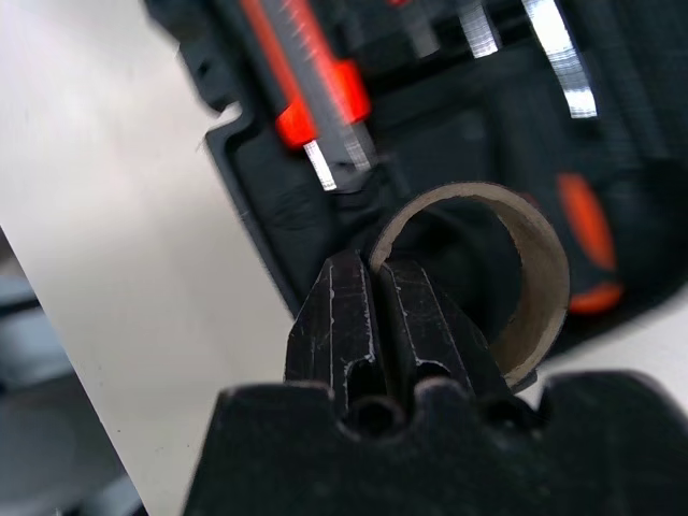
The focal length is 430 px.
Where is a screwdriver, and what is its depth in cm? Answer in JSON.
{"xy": [314, 88], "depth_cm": 13.6}
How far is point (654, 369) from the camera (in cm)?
15.9
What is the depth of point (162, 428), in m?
0.153
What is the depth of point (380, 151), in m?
0.138
